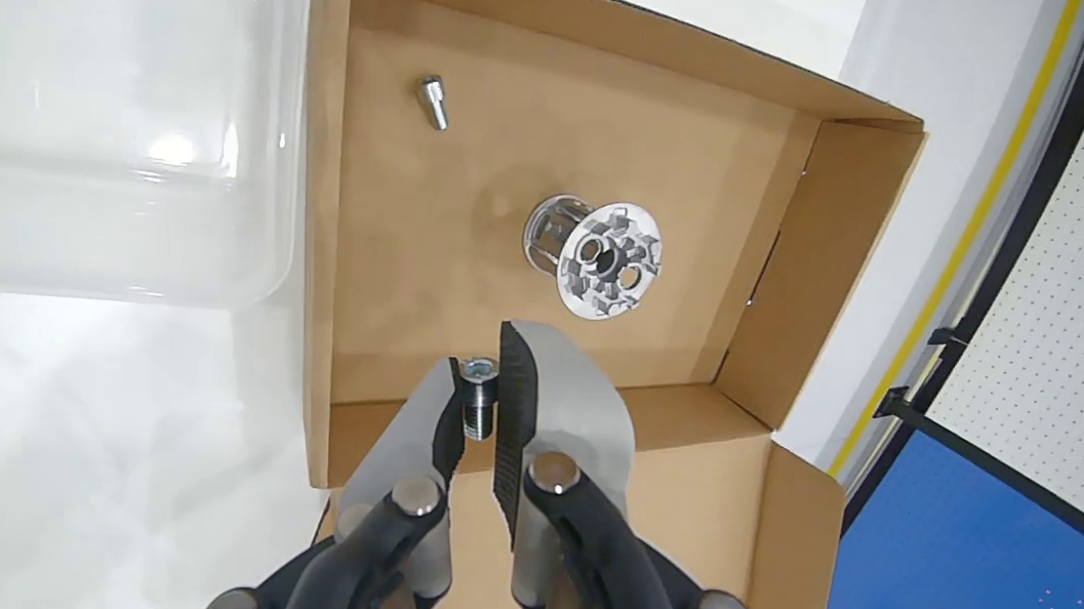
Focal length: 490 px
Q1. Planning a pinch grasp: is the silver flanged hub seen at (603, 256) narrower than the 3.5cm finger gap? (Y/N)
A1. N

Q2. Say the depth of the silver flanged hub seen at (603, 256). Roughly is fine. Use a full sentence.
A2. Looking through the camera, the silver flanged hub seen at (603, 256) is about 24cm away.

